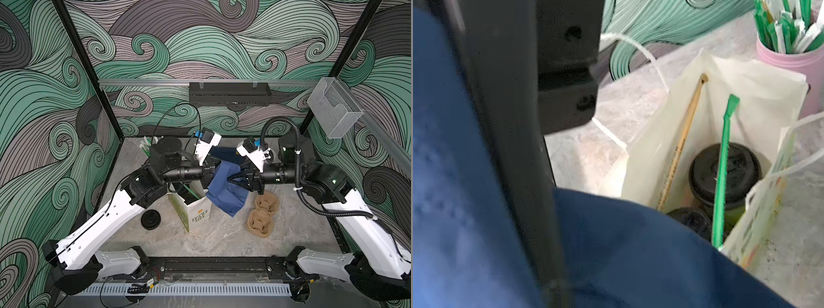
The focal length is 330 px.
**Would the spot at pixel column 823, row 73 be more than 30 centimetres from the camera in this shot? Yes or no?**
Yes.

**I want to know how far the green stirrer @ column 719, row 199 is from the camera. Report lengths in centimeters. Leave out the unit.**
35.3

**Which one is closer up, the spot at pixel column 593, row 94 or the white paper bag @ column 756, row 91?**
spot at pixel column 593, row 94

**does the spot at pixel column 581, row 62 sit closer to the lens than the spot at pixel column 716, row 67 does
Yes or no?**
Yes.

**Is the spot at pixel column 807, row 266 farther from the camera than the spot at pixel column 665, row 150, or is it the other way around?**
spot at pixel column 807, row 266

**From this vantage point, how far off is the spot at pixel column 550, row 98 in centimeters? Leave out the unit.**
12.0

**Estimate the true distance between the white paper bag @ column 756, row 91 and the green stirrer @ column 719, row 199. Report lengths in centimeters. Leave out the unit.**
11.5

